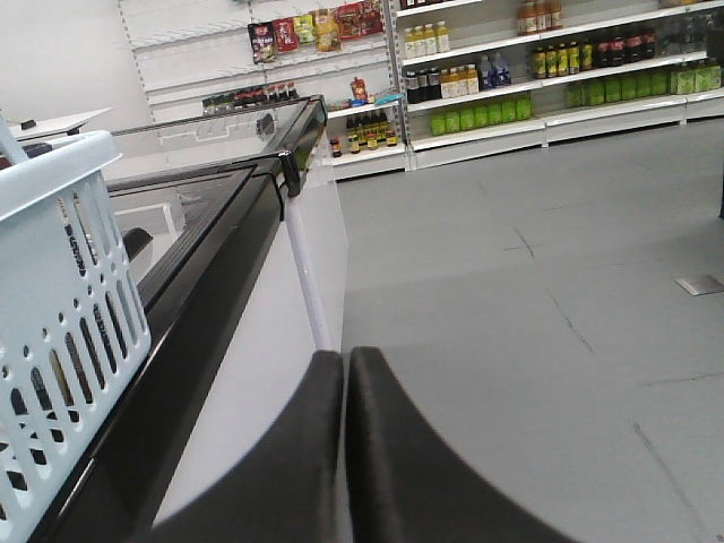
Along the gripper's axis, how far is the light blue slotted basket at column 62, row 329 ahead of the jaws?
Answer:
0.144 m.
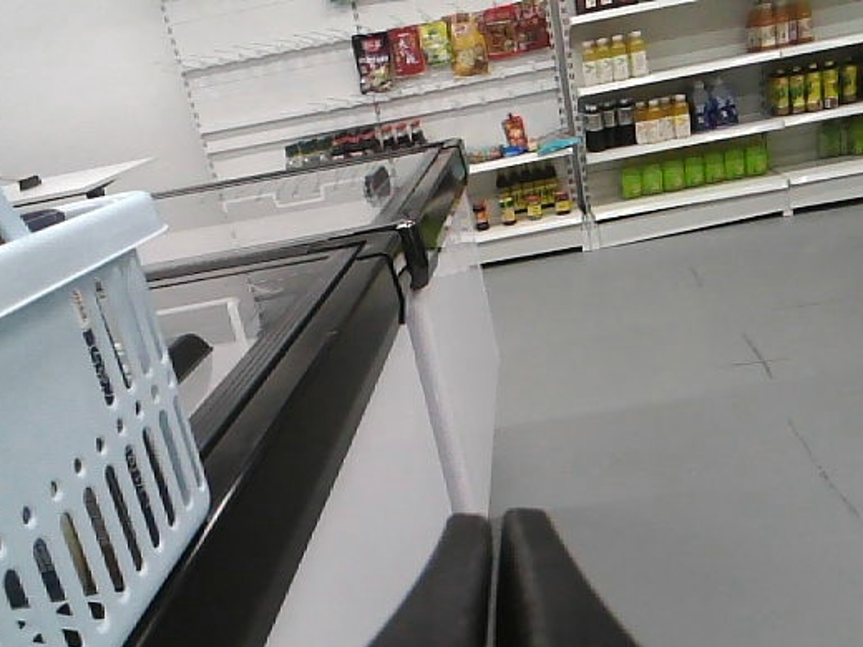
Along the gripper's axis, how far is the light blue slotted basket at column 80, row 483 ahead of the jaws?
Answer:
0.144 m.
